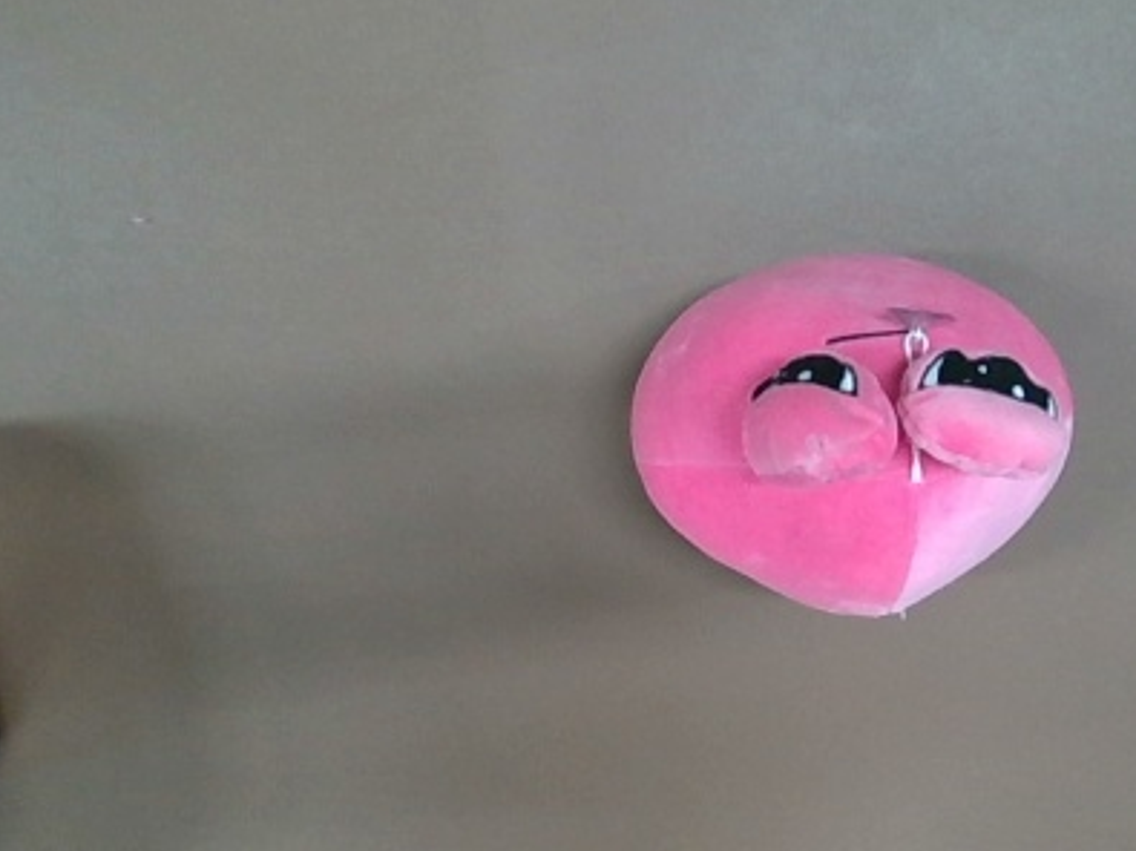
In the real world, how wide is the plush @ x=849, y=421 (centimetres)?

Somewhere near 16.5 cm.

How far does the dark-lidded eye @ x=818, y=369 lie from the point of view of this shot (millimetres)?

Somewhere near 382 mm.

